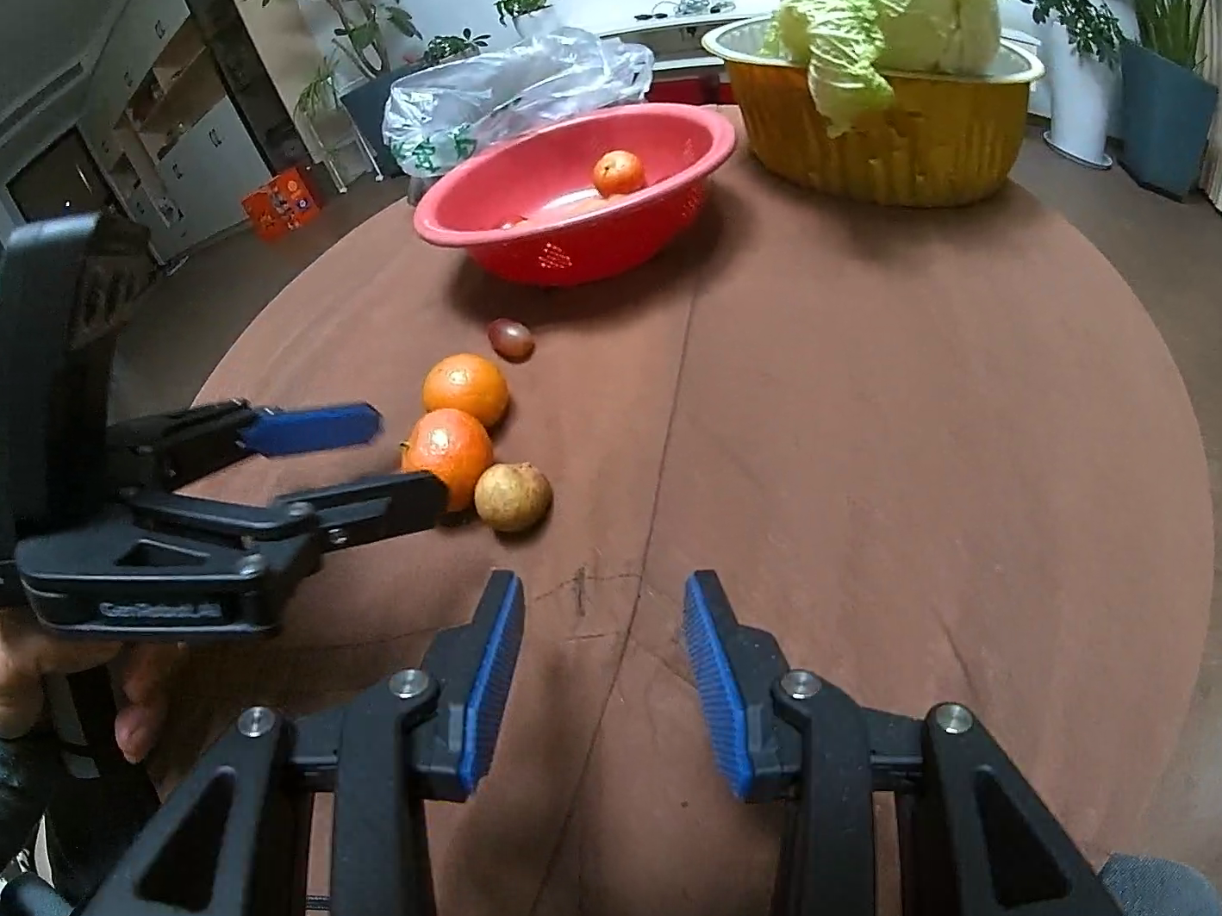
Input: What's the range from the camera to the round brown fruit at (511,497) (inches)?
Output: 7.0
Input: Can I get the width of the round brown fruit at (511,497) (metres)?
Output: 0.027
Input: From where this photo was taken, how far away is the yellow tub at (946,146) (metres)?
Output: 0.220
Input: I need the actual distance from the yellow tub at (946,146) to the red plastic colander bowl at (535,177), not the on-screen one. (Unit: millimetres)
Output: 281
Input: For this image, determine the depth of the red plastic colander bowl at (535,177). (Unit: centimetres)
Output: 34.9
